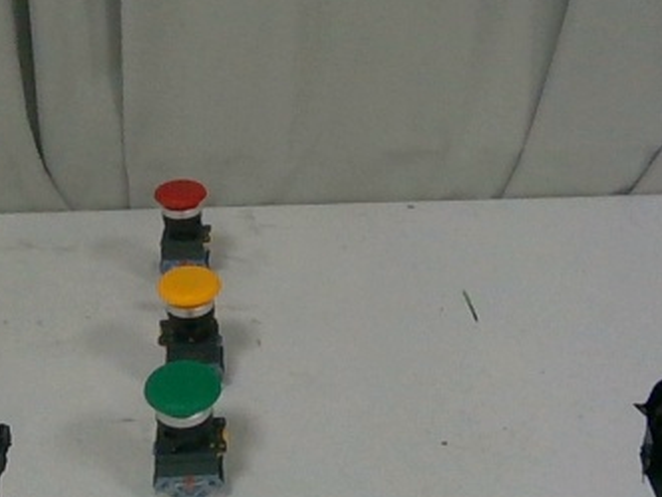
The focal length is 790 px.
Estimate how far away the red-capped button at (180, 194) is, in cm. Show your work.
True size ≈ 3.6 cm
Edges: (156, 194), (205, 194)
Size in the image = 205 - 156 = 49 px
Distance from the camera = focal length * true size / size in the image = 790 * 3.6 / 49 = 58.0 cm
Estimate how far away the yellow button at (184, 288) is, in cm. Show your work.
True size ≈ 3.7 cm
Edges: (158, 288), (219, 288)
Size in the image = 219 - 158 = 61 px
Distance from the camera = focal length * true size / size in the image = 790 * 3.7 / 61 = 47.9 cm
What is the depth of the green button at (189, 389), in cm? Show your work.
True size ≈ 3.7 cm
Edges: (146, 389), (219, 389)
Size in the image = 219 - 146 = 73 px
Distance from the camera = focal length * true size / size in the image = 790 * 3.7 / 73 = 40.0 cm
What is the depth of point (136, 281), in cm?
61.8
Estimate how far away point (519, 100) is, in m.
0.652
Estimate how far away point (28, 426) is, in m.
0.484
